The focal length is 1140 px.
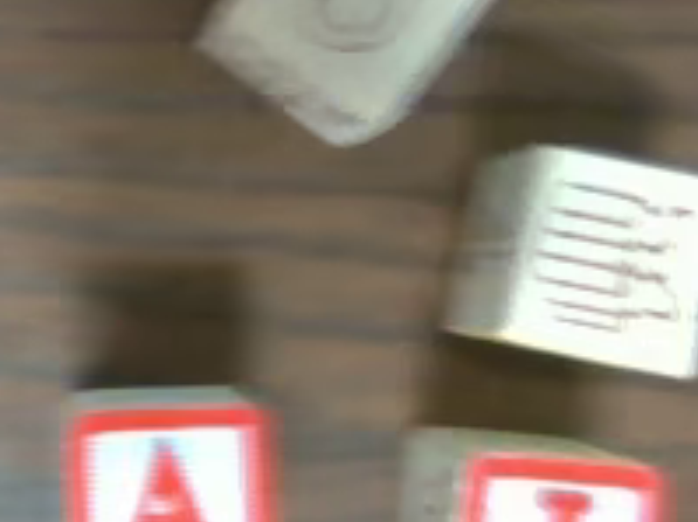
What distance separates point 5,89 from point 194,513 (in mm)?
80

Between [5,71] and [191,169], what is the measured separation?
0.037m

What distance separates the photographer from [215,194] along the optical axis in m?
0.200

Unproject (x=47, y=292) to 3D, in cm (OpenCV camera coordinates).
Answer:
(-5.2, 0.5, 19.3)

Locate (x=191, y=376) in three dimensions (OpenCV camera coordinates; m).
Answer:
(-0.028, 0.020, 0.199)

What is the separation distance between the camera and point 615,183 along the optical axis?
18.4 centimetres

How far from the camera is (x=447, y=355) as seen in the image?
0.689 feet

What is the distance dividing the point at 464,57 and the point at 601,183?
0.132 feet

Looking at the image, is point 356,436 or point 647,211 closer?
point 647,211

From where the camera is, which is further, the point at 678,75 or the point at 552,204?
the point at 678,75

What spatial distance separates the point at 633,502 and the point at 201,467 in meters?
0.065

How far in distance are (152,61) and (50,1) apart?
21 millimetres

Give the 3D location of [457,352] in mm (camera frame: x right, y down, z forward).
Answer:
(17, 16, 210)

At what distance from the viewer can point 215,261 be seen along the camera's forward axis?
0.657ft

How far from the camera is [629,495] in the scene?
0.185m

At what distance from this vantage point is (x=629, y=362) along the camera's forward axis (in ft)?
0.609

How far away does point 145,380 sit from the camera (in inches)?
7.76

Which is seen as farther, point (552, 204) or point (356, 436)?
point (356, 436)

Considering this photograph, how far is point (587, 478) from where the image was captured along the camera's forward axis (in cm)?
18.3

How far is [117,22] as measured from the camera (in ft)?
0.645

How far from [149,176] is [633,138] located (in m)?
0.086
